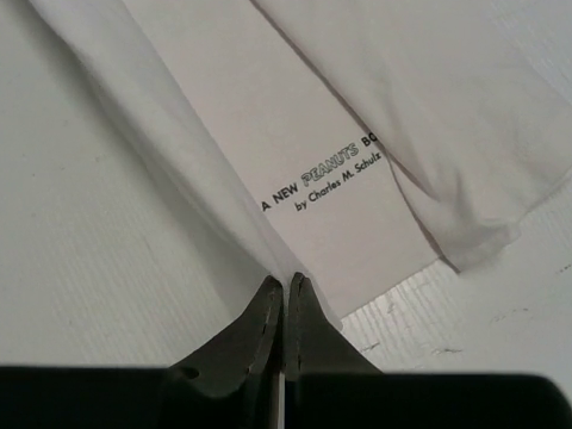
the spot at (341, 11) vs the spot at (561, 361), which is further away
=> The spot at (341, 11).
What's the camera depth reading for the spot at (325, 153)? Write numbers in words.
=> Twenty-seven centimetres.
In this picture, how far from the camera is the spot at (448, 344)? Write numbers in words.
=> Twenty-four centimetres.
How far is the spot at (222, 124) from me, looking through this camera? Write numbers in words.
=> Twenty-eight centimetres.
Camera distance of the spot at (554, 178)? Write numbers in words.
=> Twenty-five centimetres.
The spot at (541, 366) is less than 40 centimetres from camera, true? Answer yes or no.
=> Yes.
